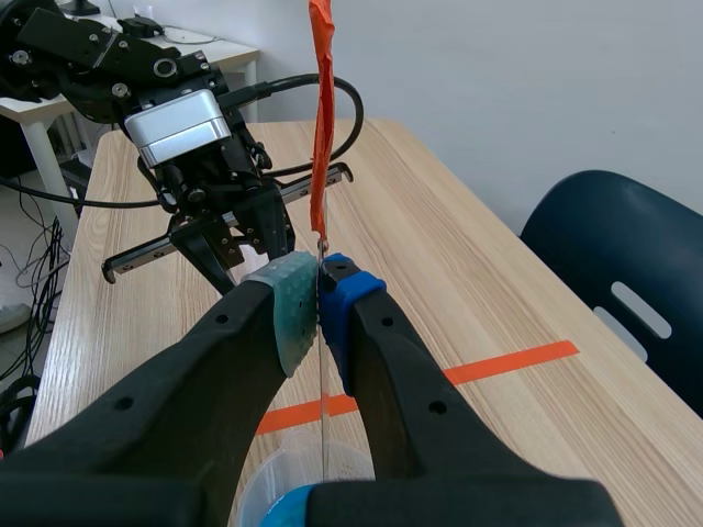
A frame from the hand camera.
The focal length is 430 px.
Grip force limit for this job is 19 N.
Question: Check which of the spot at pixel (x=62, y=356) and the spot at pixel (x=432, y=24) is farther from the camera.
Answer: spot at pixel (x=432, y=24)

Question: Give the depth of the spot at pixel (x=449, y=187) relative to the camera. In centimeters, please. Just the number.
Answer: 73.3

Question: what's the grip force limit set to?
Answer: The grip force limit is 19 N.

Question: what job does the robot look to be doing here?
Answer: Holding a thin strip over a container

Question: Compare the depth of the spot near (x=286, y=474) and the spot at pixel (x=683, y=199); which is closer to the camera?
Answer: spot near (x=286, y=474)

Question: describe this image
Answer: A black gripper with teal and blue fingertip pads pinches a thin upright strip with an orange top over a wooden table, with another robot arm, a clear container and a dark chair in view.

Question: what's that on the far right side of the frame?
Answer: It's a dark blue chair with a slot in its backrest.

